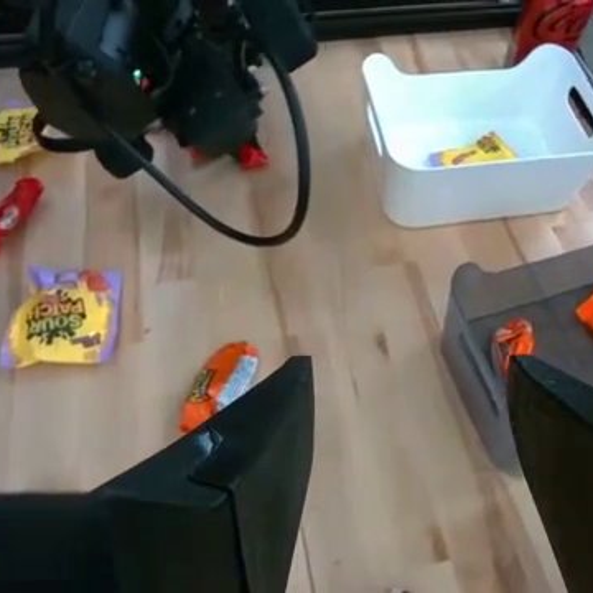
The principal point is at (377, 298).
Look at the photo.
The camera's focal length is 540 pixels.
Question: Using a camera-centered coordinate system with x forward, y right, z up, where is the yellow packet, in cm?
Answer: (37.9, -22.3, -1.8)

